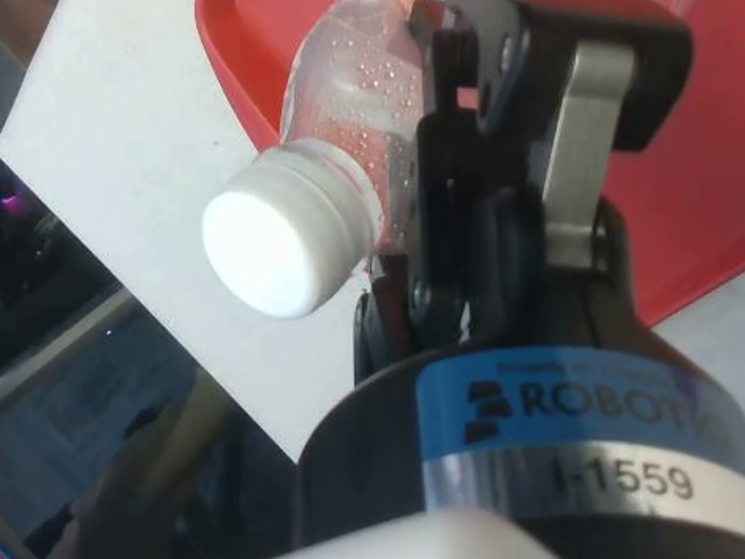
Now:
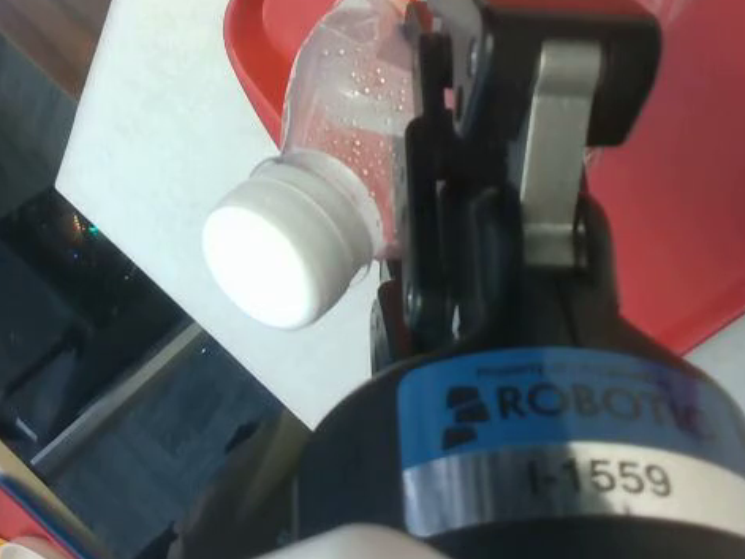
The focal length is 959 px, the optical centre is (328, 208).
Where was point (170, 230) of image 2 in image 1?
[114, 203]
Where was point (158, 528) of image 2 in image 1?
[52, 509]
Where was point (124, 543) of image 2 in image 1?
[9, 526]
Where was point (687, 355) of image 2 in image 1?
hidden
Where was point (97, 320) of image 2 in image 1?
[6, 295]
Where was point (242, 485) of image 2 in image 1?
[144, 469]
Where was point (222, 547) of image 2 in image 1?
[119, 531]
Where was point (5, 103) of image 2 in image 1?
out of view
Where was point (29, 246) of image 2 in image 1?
out of view
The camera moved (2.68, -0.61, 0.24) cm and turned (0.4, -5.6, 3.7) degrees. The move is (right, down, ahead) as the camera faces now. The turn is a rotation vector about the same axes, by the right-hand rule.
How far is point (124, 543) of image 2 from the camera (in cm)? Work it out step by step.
Same point in image 1: (9, 526)
Lens distortion: small
Without the rotation = (9, 526) rotated by (-0.4, 5.6, -3.7) degrees = (130, 542)
Shift in x = 130 − 124 = 6 px, too small to triangulate
Depth ≈ 302.3 cm
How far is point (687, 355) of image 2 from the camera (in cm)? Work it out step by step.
Same point in image 1: hidden, so can't triangulate
Depth ≈ 43.5 cm
